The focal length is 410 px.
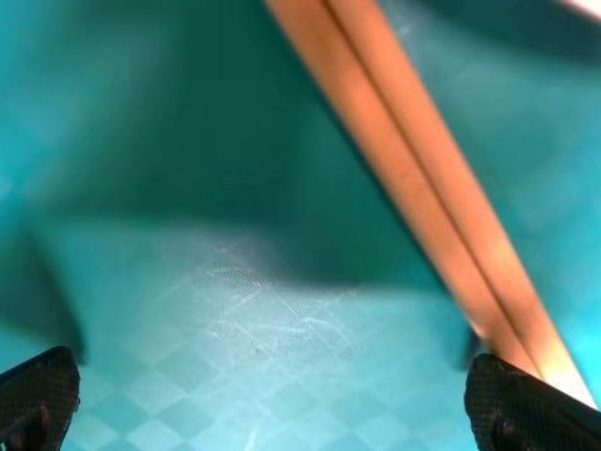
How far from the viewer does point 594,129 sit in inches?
3.28

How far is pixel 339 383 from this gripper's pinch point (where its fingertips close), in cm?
2.1

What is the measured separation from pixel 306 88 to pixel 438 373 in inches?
3.05

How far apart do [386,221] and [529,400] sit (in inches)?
1.66

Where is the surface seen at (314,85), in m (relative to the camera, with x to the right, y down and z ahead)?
(0.003, -0.026, 0.076)

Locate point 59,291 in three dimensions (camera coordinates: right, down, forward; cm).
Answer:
(-5.6, 1.5, 9.1)

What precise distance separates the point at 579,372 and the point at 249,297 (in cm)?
8.6

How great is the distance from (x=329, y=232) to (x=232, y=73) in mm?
38

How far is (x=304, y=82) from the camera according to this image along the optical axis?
0.250 ft

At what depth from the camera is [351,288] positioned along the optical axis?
3.72 inches

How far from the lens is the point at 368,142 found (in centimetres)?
8.1

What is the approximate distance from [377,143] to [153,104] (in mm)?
44

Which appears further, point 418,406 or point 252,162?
point 418,406

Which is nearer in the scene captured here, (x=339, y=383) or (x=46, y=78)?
(x=46, y=78)

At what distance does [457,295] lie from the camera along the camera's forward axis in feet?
0.31

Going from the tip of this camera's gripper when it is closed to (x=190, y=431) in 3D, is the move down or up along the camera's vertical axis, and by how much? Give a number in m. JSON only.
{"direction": "down", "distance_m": 0.023}

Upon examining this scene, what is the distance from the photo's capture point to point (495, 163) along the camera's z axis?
0.277 feet

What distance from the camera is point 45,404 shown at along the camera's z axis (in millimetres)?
79

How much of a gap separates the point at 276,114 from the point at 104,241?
46mm

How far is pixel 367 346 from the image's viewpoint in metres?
0.10

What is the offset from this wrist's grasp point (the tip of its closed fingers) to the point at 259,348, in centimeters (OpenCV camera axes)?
(-0.3, -0.4, 0.5)

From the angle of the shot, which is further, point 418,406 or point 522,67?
point 418,406

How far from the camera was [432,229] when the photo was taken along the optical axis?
0.287 feet

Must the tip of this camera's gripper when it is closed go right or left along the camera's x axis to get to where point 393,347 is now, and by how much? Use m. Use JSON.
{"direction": "right", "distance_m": 0.030}

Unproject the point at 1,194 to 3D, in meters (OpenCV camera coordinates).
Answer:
(-0.063, -0.007, 0.081)
